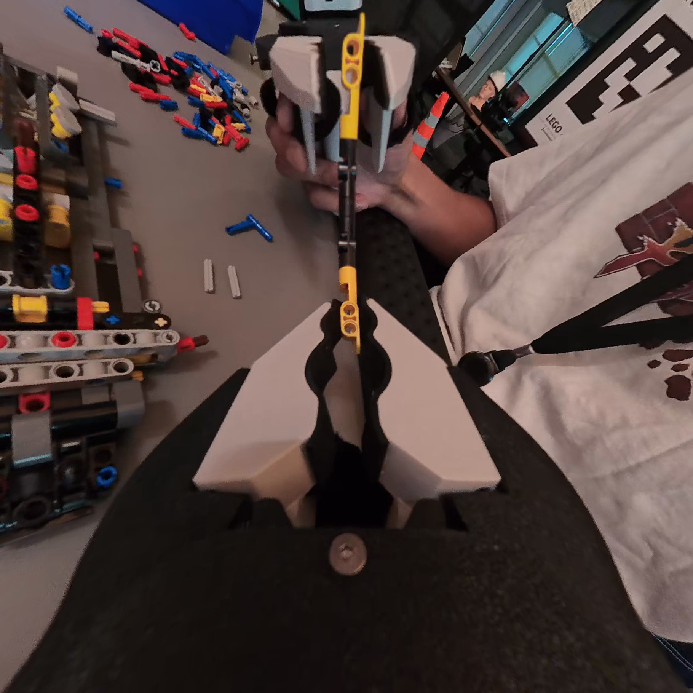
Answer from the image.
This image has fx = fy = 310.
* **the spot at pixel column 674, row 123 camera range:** 0.24 m
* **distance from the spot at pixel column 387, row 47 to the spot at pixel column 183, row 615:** 0.21 m
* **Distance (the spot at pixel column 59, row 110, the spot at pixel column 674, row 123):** 0.41 m
